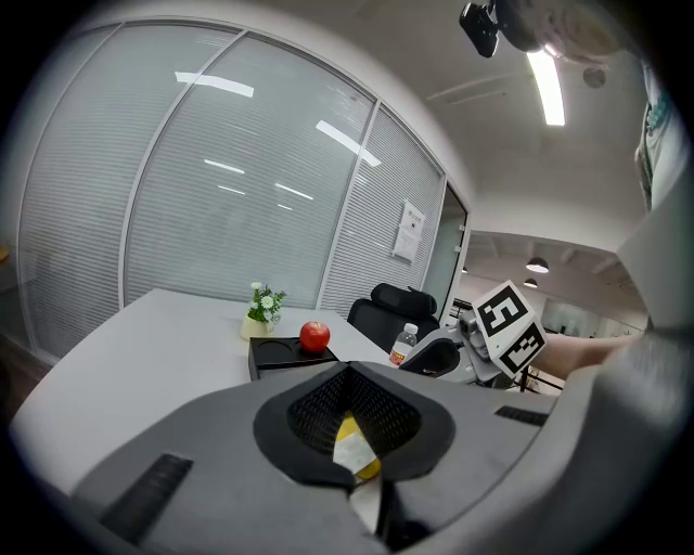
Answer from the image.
what is distance of point 390,146 to the camera
No need to be exact.
Maybe 1088 millimeters.
Distance from point 251,166 to point 475,265? No need to be exact.
That's roughly 5702 millimeters.
In this picture, how far from the camera is point 242,371? No need to be exact.
Maybe 336 millimeters.
Find the depth of point 251,166. No need to be exact.
It's 650 millimeters away.
Tell me the distance from the viewpoint to point 246,179. No need to be exact.
The camera is 659 millimeters from point 246,179.
Estimate how far from the lens point 388,190 is. No need to be exact.
Maybe 1163 millimeters.
